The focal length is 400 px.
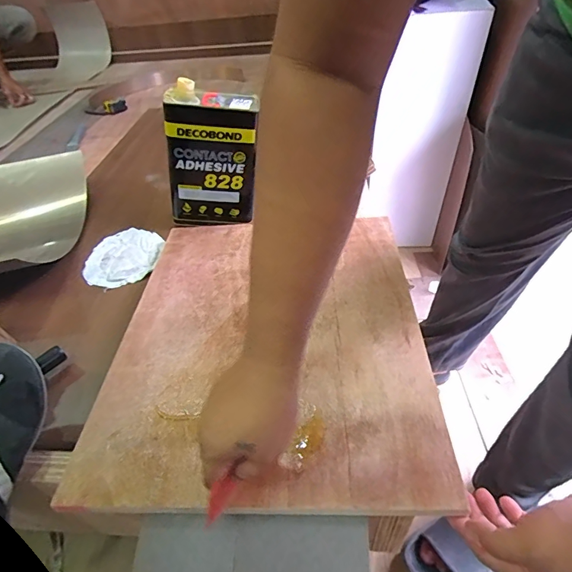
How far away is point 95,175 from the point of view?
1044mm

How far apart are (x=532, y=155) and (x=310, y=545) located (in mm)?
507

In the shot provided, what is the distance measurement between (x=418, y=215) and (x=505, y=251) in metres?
0.519

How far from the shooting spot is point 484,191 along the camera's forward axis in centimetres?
57.8

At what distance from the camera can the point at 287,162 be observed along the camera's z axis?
30.6 centimetres

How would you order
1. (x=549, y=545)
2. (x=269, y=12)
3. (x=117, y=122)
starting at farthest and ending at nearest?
(x=269, y=12), (x=117, y=122), (x=549, y=545)

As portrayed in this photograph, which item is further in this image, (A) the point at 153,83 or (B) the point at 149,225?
(A) the point at 153,83

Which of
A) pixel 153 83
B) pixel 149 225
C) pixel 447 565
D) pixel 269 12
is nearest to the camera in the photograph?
pixel 447 565

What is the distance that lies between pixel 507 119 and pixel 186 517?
59.1 centimetres

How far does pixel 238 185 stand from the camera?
775mm

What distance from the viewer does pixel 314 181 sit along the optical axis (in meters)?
0.305

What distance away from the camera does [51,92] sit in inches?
63.38

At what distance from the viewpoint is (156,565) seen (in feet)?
1.285

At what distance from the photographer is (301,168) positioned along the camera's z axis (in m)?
0.304

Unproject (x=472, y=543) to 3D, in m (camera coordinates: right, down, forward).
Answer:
(0.170, 0.235, 0.365)

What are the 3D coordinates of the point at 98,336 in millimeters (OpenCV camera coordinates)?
(-297, 81, 635)

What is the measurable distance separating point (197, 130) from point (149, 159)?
44.9 centimetres

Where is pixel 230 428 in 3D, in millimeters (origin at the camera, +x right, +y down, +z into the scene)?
(-44, 113, 317)

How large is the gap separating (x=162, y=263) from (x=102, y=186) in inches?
16.99

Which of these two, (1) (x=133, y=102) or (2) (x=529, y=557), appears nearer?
(2) (x=529, y=557)

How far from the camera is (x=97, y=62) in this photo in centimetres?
178.7

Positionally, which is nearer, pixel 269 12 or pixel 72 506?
pixel 72 506
